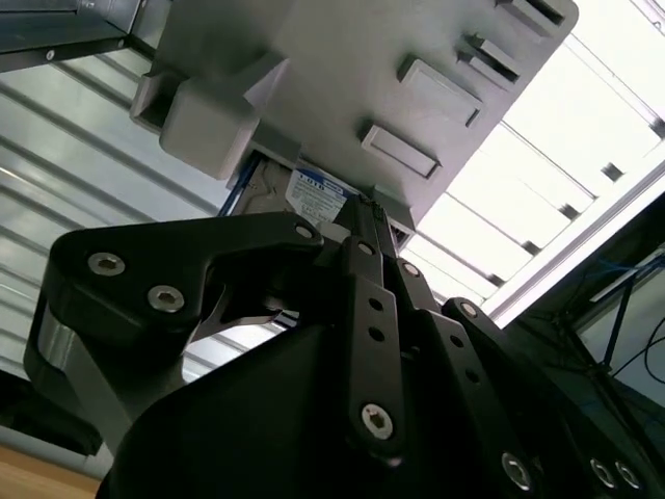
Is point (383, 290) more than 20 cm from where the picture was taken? no
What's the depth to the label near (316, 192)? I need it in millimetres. about 255 mm
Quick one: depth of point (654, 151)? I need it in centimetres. about 29.2 cm
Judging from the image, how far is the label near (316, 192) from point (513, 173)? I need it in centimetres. about 15.3 cm
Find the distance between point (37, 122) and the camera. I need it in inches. about 11.5 in
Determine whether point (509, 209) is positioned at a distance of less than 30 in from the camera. yes
